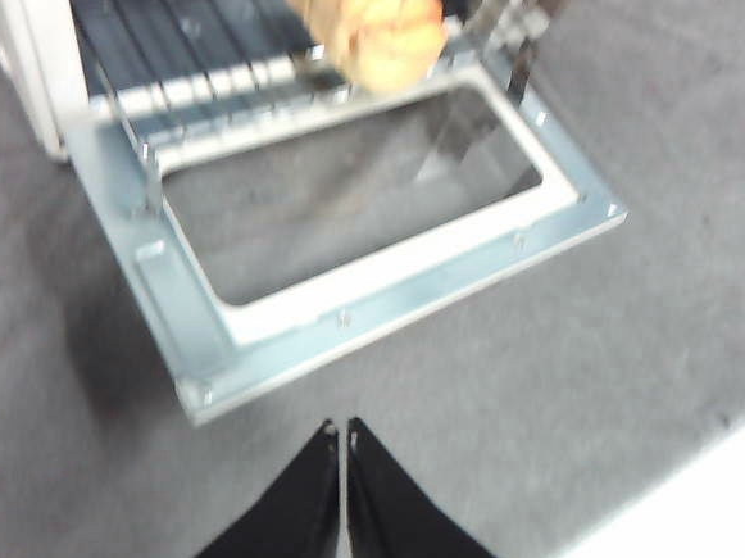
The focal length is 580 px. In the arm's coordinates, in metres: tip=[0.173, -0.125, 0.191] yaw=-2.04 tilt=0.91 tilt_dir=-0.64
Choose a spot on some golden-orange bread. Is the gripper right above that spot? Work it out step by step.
Golden-orange bread: at (381, 36)
Spot straight below the gripper: (268, 533)
Gap right in the picture ≈ 0.030 m
Gap up in the picture ≈ 0.208 m
Picture right, in the arm's axes = (cos(yaw), sin(yaw)) = (cos(-2.04), sin(-2.04)) = (-0.452, -0.892)
Picture up, in the arm's axes = (-sin(yaw), cos(yaw)) = (0.892, -0.452)
Move = gap right × picture right + gap up × picture up = 0.030 × (-0.452, -0.892) + 0.208 × (0.892, -0.452) = (0.172, -0.121) m
Target = tip + move = (0.173, -0.125) + (0.172, -0.121) = (0.345, -0.246) m
Length of the move = √(0.172² + (-0.121)²) = 0.210 m
Lined up (within 0.02 m)? 0.210 ≥ 0.02, so no
